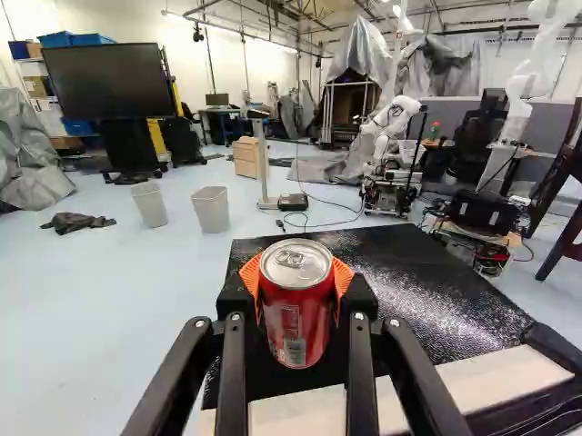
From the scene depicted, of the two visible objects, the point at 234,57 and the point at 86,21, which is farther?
the point at 234,57

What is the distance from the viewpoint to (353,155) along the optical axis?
10.600 feet

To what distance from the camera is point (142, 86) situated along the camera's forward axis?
280.7cm

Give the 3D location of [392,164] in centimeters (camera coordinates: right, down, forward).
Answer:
(98.9, -67.8, 233.9)

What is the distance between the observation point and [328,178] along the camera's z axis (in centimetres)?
346.6

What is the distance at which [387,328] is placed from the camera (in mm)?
120

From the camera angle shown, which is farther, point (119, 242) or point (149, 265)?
point (119, 242)

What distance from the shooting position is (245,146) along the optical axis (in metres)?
3.282

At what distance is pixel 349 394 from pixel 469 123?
2683mm

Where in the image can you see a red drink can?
[295,304]

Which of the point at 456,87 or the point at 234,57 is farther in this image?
the point at 234,57

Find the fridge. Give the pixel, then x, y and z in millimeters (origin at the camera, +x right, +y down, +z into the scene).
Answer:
(391,272), at (170, 85, 407)

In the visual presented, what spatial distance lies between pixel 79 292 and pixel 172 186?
2248 millimetres

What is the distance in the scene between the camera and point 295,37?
21.873 feet

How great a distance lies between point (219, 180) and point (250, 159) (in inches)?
25.38

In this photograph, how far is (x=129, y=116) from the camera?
295.4 cm

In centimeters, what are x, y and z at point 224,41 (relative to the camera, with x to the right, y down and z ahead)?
(-205.3, -502.1, 575.7)

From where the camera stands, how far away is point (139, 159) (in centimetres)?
350.6

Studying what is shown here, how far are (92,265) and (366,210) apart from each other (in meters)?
2.544
